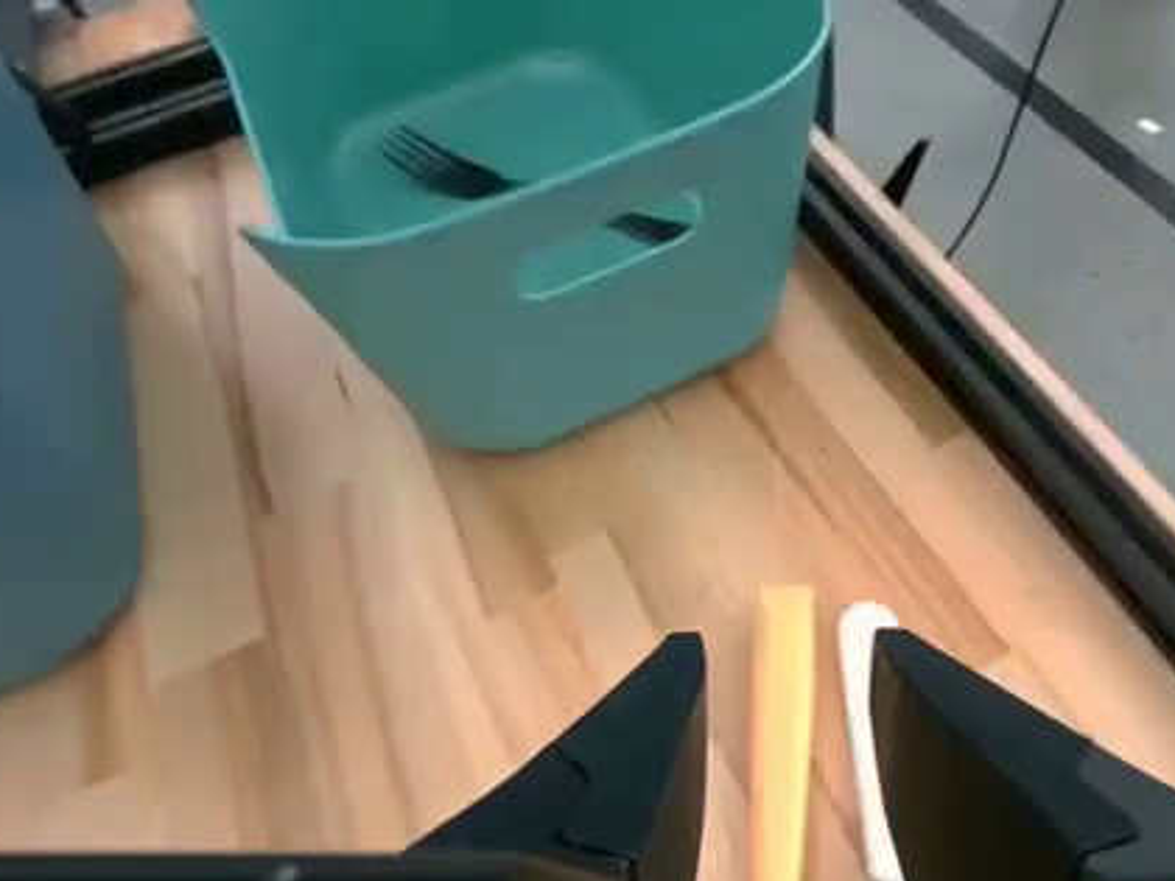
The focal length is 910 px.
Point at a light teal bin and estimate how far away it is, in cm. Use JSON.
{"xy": [524, 194], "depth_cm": 23.3}
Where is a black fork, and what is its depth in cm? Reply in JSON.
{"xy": [429, 160], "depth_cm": 43.2}
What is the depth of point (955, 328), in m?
0.332
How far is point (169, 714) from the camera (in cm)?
29.2
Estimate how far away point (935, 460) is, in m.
0.318
